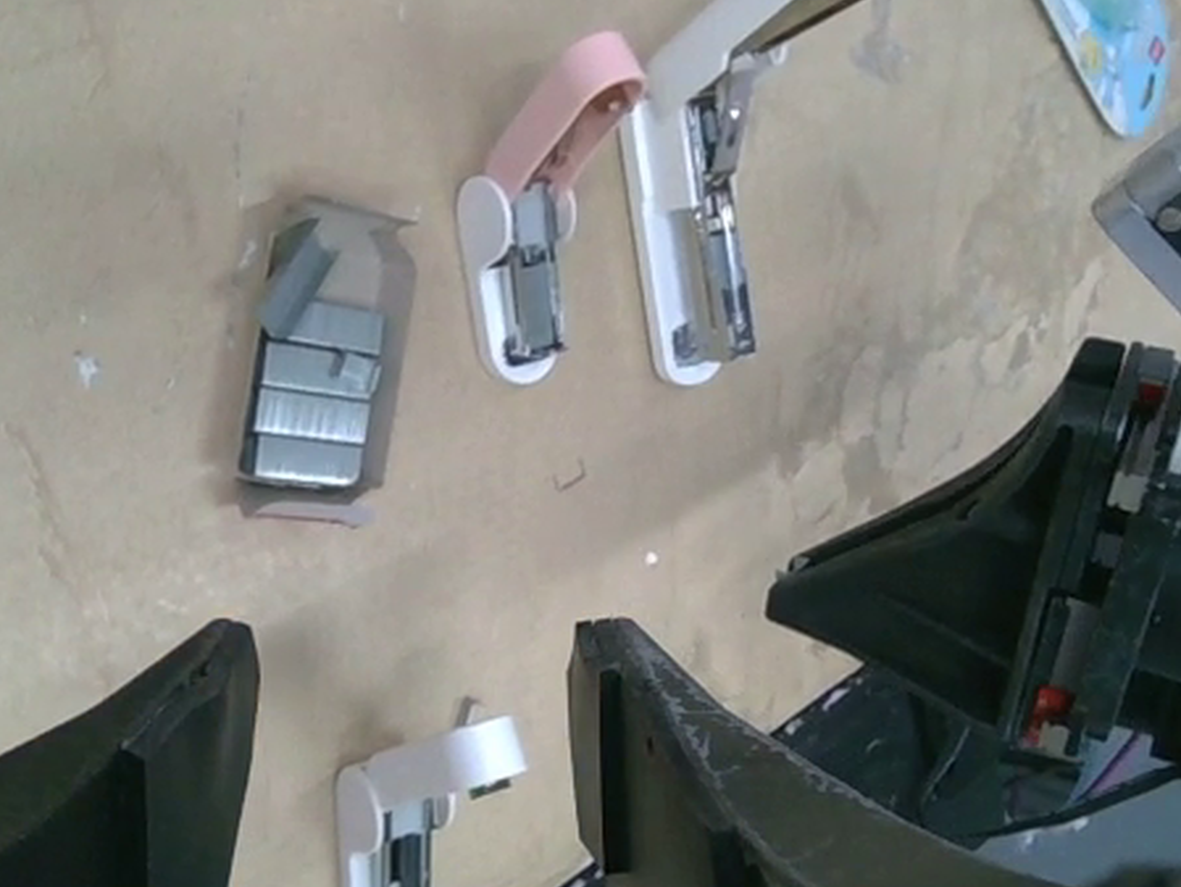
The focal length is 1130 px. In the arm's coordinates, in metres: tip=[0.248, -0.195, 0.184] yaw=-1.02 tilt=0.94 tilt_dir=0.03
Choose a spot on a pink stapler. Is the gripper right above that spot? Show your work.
Pink stapler: at (514, 203)
Where the gripper would land: (73, 520)
Gap right in the image: about 0.120 m
Gap up in the image: about 0.089 m
Image right, in the arm's axes = (cos(yaw), sin(yaw)) = (cos(-1.02), sin(-1.02)) = (0.523, -0.852)
Image up, in the arm's axes = (-sin(yaw), cos(yaw)) = (0.852, 0.523)
Move = gap right * image right + gap up * image up = 0.120 * (0.523, -0.852) + 0.089 * (0.852, 0.523) = (0.139, -0.056) m
New position = tip + move = (0.248, -0.195) + (0.139, -0.056) = (0.387, -0.251) m
Distance to move = sqrt(0.139^2 + (-0.056)^2) = 0.150 m
Lined up (within 0.02 m)? 0.150 >= 0.02, so no
